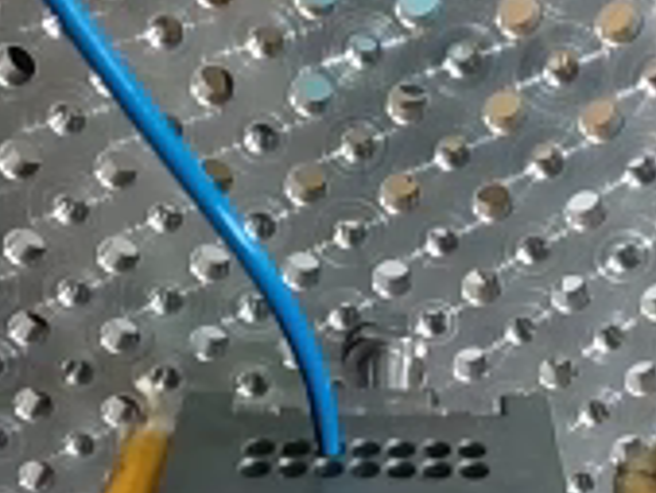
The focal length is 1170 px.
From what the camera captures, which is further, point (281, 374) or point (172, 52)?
point (281, 374)

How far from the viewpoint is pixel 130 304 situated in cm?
26.6

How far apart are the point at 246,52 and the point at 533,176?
65 millimetres

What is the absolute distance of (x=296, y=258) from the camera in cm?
25.9

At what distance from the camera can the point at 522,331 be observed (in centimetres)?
26.6

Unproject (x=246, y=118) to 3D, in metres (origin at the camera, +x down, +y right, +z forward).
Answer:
(-0.027, -0.017, 0.247)

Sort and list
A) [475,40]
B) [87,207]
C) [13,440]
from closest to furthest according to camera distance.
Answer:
[475,40]
[87,207]
[13,440]

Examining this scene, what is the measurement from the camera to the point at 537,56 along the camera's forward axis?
0.778 feet

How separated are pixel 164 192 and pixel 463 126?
6.6 centimetres

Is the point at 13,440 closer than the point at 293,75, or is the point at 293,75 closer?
the point at 293,75

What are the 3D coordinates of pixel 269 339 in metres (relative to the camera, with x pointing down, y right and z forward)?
(0.021, -0.013, 0.268)

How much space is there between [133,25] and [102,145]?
27mm

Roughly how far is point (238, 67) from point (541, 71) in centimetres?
6.2

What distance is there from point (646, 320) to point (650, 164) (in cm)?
3.7

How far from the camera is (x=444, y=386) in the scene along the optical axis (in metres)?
0.270

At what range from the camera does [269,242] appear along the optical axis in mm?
257

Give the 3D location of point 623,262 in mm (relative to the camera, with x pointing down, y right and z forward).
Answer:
(3, 65, 256)

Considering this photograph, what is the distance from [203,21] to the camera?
0.239 meters

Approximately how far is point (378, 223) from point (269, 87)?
0.037 m

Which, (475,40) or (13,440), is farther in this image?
(13,440)

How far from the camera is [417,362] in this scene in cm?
26.5

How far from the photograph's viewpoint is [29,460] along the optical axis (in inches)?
11.22

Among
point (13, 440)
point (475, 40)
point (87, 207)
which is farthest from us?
point (13, 440)
